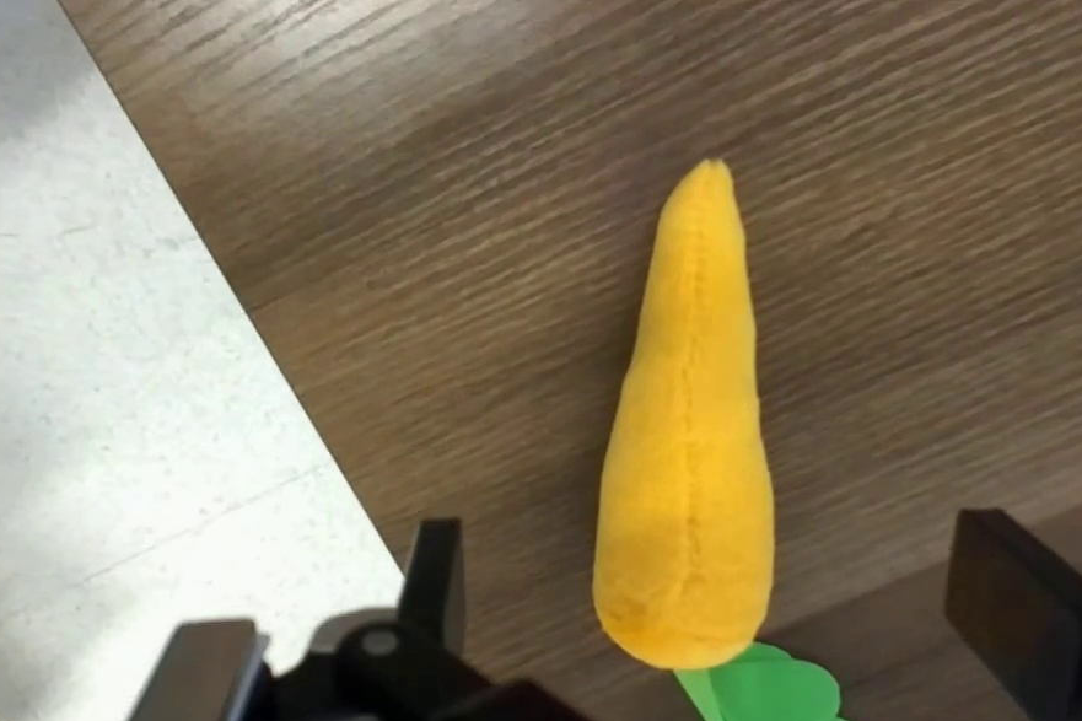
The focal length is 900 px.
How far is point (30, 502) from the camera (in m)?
1.001
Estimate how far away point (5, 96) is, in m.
0.858
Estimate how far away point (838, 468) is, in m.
0.231
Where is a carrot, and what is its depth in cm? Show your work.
Pixel: (690, 467)
Edges: (616, 412), (760, 418)
Span in the image = √((760 - 616)² + (418 - 412)²) = 144 px
True span ≈ 3.1 cm
Depth = focal length × true span / span in the image = 900 × 3.1 / 144 = 19.4 cm
